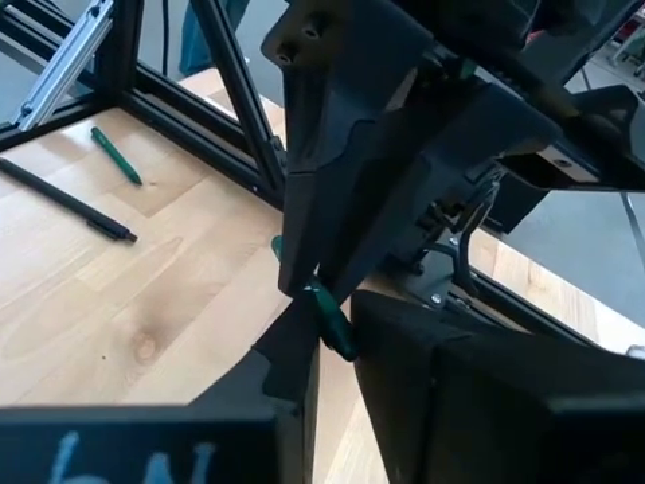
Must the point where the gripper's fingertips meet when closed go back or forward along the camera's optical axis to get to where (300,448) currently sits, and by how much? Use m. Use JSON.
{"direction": "back", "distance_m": 0.058}

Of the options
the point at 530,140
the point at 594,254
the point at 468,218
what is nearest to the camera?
the point at 530,140

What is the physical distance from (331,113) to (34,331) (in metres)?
0.279

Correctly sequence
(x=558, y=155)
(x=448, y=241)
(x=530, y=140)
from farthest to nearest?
1. (x=448, y=241)
2. (x=558, y=155)
3. (x=530, y=140)

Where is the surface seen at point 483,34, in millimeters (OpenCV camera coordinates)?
(45, -59, 123)

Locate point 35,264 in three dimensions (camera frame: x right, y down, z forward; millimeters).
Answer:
(-217, 17, 313)

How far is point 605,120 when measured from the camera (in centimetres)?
13.4

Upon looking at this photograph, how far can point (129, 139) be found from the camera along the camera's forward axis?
44.9 centimetres

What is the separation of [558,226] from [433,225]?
285.0cm

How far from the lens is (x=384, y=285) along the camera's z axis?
0.449 m

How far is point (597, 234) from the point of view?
3.028 meters

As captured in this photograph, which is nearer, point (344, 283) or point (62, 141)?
point (344, 283)

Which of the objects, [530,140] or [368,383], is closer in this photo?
[368,383]

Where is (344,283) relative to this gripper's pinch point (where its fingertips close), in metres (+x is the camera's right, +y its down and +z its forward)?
(0.001, -0.006, 0.015)

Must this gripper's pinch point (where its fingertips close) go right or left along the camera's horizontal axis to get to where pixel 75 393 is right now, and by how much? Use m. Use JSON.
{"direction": "left", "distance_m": 0.163}

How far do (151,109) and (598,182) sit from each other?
17.28 inches

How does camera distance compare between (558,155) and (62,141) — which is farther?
(62,141)

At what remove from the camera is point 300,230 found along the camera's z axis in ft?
0.391

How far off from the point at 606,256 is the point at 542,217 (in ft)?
1.547

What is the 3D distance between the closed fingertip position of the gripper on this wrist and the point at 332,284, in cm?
1.6

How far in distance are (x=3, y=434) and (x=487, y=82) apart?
0.118 meters

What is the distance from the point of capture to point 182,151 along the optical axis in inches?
18.44

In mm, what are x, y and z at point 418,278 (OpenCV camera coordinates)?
(97, 37, 442)

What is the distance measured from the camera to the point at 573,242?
109.37 inches

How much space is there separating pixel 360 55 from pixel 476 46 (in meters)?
0.043

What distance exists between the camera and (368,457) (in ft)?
1.039

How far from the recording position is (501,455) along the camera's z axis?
47 millimetres
